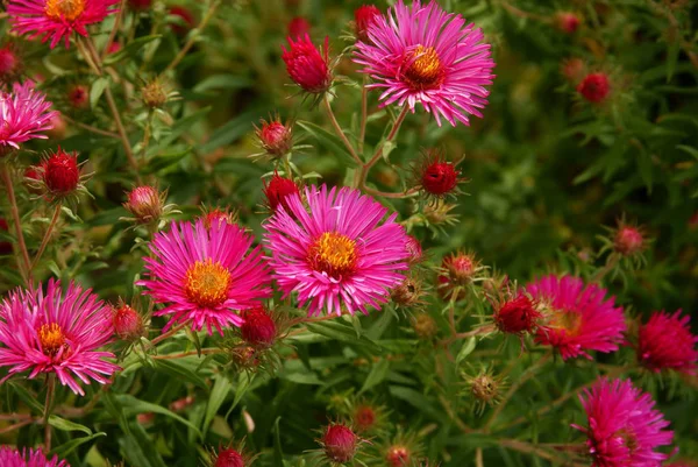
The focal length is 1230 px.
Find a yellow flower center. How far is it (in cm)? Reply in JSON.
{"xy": [207, 283], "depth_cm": 34.5}
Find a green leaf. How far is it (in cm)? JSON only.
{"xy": [150, 408], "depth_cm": 38.8}
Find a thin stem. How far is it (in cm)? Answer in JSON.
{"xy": [48, 410], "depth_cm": 35.9}
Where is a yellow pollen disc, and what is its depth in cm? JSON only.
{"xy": [333, 254], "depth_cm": 35.3}
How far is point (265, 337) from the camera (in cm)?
34.1
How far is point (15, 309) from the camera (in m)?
0.347
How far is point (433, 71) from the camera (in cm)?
36.2
